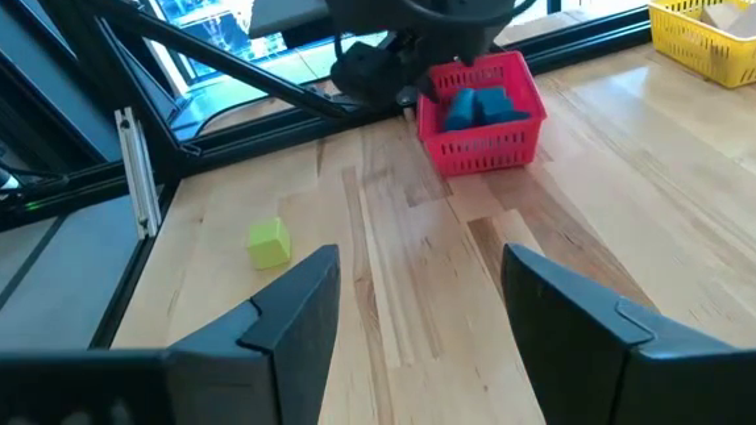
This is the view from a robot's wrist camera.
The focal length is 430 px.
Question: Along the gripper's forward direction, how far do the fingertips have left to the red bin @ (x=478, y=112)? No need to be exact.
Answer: The red bin @ (x=478, y=112): 36 cm.

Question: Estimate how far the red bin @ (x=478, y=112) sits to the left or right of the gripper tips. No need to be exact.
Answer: Around 9 cm right.

